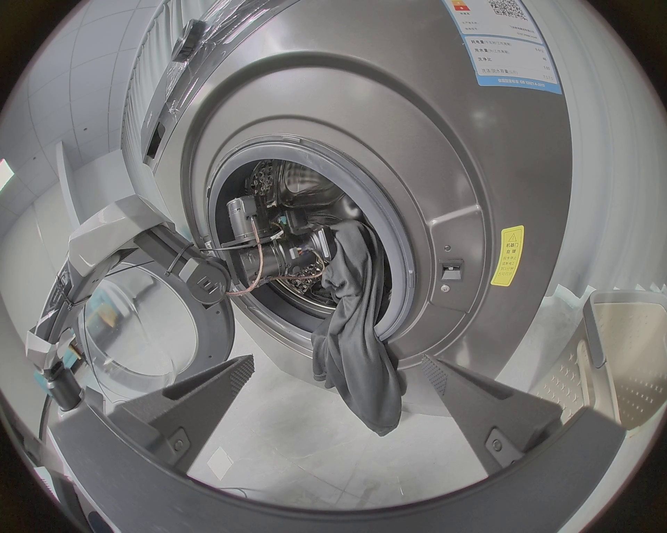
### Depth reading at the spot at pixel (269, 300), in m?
0.358 metres

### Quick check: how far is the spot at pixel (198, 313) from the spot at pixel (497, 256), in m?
0.463 metres

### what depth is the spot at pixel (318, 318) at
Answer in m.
0.360 metres

